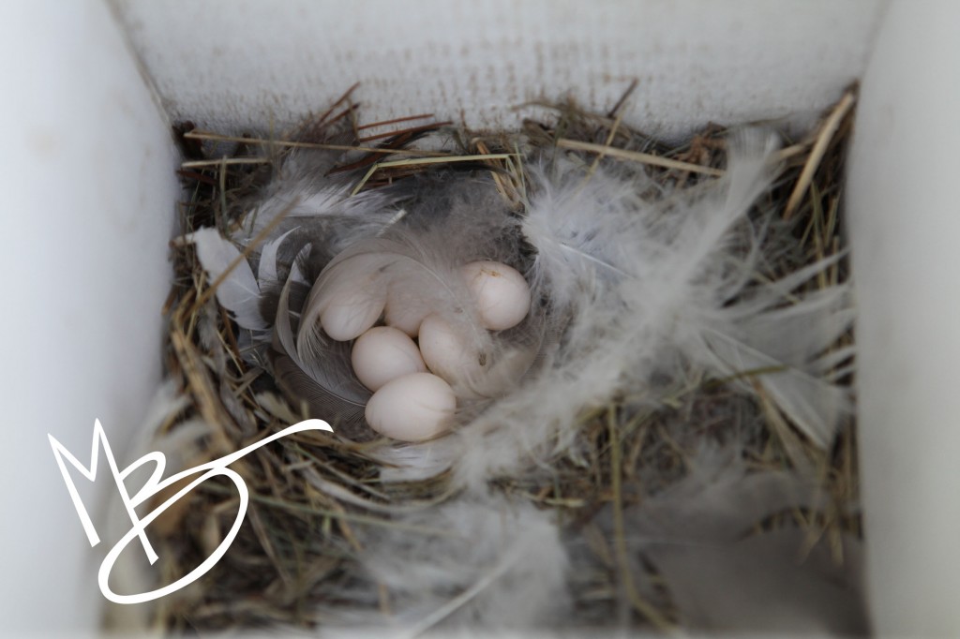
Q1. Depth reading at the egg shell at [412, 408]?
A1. 26.6 cm

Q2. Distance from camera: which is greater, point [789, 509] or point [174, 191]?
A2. point [174, 191]

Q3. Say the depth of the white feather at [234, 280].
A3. 27.3 cm

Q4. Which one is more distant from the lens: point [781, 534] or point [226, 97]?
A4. point [226, 97]

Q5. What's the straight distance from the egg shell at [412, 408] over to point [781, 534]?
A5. 7.9 cm

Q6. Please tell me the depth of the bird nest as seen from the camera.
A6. 25.8 cm

